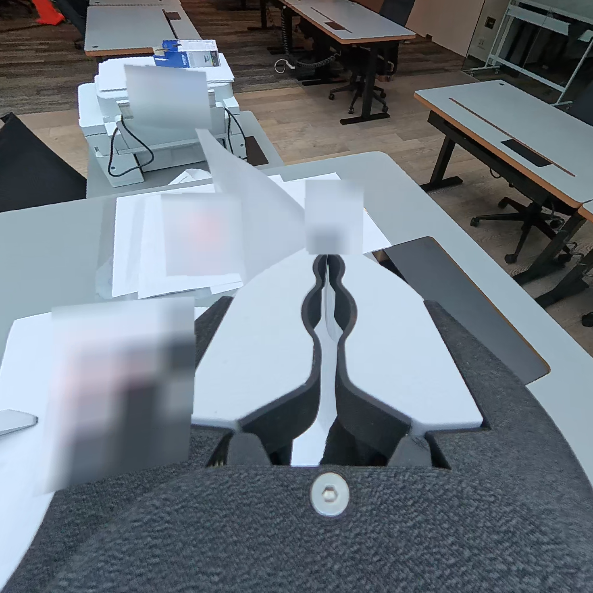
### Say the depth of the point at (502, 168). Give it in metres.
1.53 meters.

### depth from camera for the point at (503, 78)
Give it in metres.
3.86 meters.

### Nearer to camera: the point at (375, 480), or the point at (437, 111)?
The point at (375, 480).

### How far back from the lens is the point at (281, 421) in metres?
0.07 meters.

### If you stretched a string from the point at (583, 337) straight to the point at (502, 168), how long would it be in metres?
1.07 meters.

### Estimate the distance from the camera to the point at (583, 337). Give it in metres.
1.69 meters.

